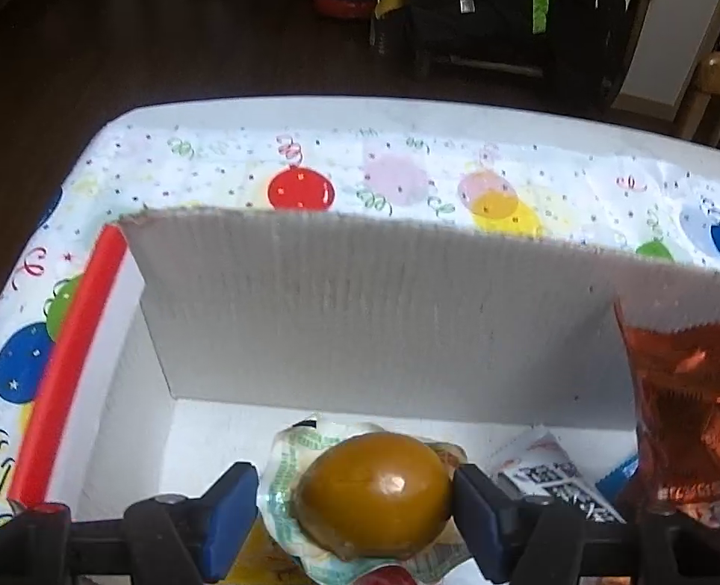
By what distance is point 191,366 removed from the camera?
21.7cm

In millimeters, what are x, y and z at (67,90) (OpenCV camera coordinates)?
(-1056, -761, 1740)

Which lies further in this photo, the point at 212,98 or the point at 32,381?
the point at 212,98

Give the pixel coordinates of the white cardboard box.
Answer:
(371, 315)

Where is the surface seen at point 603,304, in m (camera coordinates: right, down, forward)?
(0.085, 0.003, 0.183)

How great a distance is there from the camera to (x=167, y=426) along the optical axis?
0.225 meters

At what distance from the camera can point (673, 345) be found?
0.519 ft

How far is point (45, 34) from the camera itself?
6.844 ft

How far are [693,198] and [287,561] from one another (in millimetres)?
391

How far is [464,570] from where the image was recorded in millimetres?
161

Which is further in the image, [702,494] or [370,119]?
[370,119]

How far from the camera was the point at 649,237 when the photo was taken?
1.118 feet

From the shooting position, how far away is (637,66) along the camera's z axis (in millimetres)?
1829

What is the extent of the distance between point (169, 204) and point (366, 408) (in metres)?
0.177

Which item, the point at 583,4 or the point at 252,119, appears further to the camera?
the point at 583,4

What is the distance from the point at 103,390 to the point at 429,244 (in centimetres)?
10.6

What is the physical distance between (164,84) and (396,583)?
1939mm

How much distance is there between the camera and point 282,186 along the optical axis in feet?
1.105

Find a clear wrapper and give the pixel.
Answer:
(375, 502)
